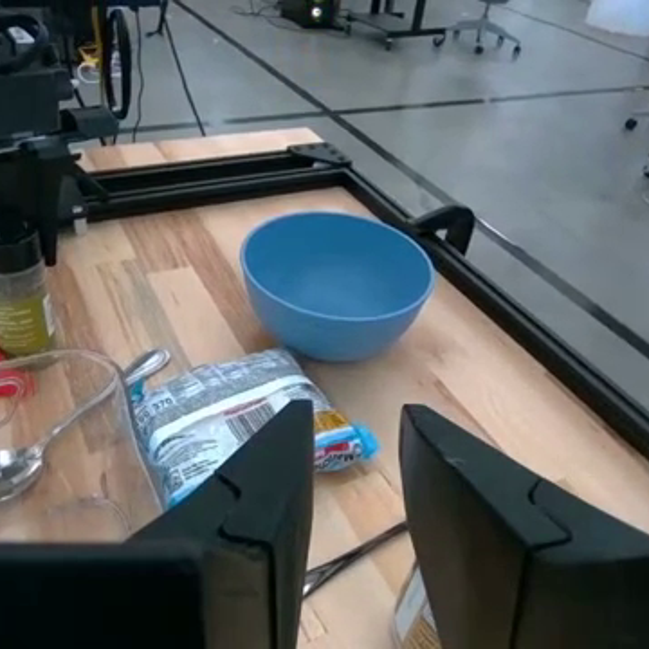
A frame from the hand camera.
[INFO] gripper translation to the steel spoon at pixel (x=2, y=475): left 189 mm, down 146 mm, forward 195 mm
